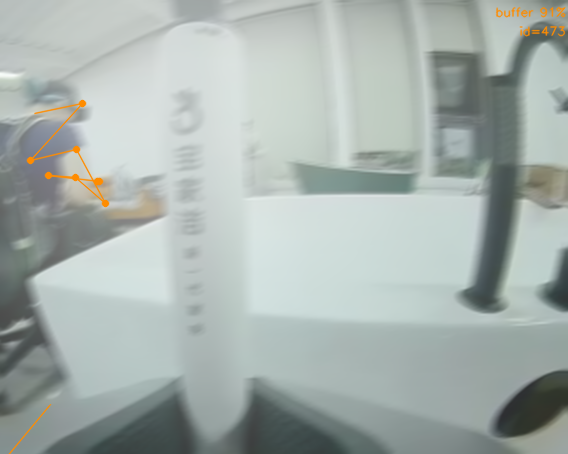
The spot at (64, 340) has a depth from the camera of 30 cm.
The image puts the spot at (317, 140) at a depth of 305 cm.
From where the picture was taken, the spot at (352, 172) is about 232 cm away.
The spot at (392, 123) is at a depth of 288 cm.
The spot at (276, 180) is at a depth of 316 cm.
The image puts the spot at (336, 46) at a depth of 268 cm.
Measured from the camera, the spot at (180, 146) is 6 cm away.
